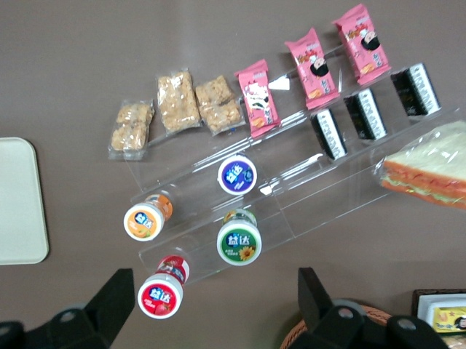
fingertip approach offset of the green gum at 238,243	18.2 cm
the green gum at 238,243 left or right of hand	Right
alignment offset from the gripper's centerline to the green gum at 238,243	1.1 cm right / 5.5 cm down
